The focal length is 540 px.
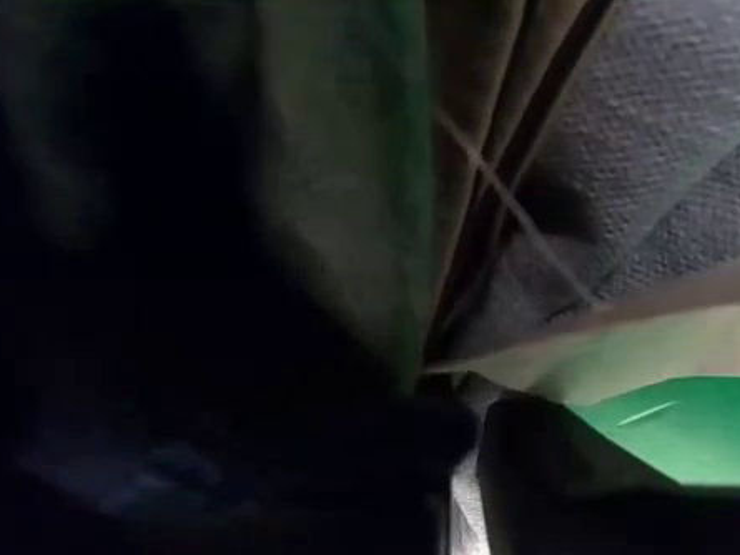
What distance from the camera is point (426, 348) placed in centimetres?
9.5

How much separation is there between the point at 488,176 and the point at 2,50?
0.078 meters

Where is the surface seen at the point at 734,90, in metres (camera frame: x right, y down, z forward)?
(0.051, -0.026, 0.071)

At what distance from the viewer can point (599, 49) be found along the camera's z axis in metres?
0.073

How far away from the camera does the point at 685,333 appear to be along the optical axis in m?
0.087

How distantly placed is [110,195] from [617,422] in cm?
10.1

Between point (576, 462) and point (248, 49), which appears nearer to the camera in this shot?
point (576, 462)

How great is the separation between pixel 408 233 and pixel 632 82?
4.0 centimetres

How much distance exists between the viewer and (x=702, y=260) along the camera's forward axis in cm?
8.1

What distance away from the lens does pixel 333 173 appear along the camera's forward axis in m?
0.085

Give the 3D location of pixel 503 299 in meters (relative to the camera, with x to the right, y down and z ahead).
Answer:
(0.023, 0.004, 0.089)

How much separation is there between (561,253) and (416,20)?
0.042m

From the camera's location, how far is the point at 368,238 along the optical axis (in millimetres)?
88

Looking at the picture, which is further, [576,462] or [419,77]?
[419,77]

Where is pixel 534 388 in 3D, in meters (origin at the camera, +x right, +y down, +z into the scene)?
(0.027, 0.018, 0.084)

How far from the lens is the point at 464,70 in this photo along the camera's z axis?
78 mm

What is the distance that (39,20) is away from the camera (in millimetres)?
87

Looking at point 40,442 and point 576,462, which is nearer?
point 576,462

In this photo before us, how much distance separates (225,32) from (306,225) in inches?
1.22

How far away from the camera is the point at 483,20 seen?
74 millimetres
